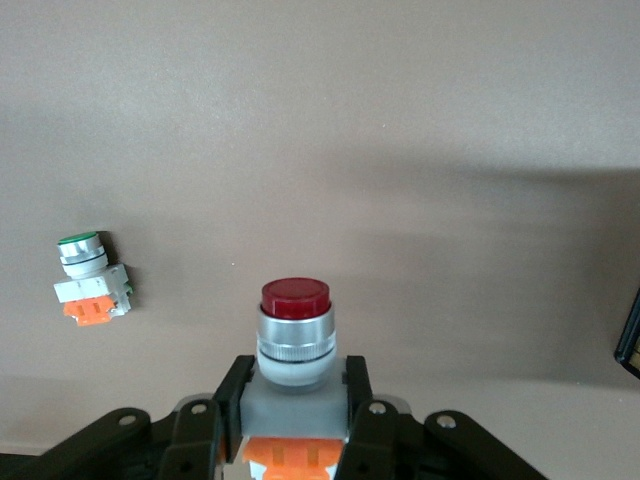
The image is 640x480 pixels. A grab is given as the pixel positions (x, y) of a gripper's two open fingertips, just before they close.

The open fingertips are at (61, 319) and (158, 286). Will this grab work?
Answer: Yes

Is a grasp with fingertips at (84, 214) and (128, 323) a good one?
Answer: Yes

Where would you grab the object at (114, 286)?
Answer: [[43, 279], [152, 268]]

